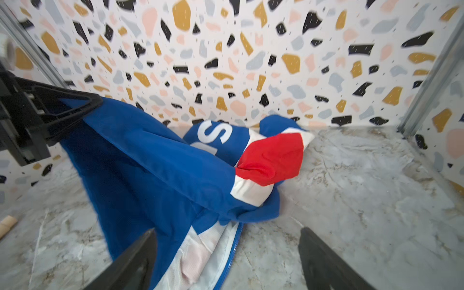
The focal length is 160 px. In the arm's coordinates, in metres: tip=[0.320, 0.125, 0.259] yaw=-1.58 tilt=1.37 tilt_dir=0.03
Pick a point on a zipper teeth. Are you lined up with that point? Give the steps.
Zipper teeth: at (224, 274)
Spot straight below the gripper: below the image
Gap right in the image ≈ -0.045 m
Gap up in the image ≈ 0.047 m
Image right, in the arm's axes = (cos(yaw), sin(yaw)) = (cos(-1.58), sin(-1.58)) = (-0.009, -1.000)
Image up, in the arm's axes = (-sin(yaw), cos(yaw)) = (1.000, -0.009)
Move = gap right * image right + gap up * image up = -0.045 * (-0.009, -1.000) + 0.047 * (1.000, -0.009) = (0.047, 0.045) m
Target = tip + move = (0.320, 0.125) + (0.047, 0.045) = (0.367, 0.170) m
Length of the move = sqrt(0.047^2 + 0.045^2) = 0.065 m
Lined up (within 0.02 m)? 0.065 >= 0.02, so no
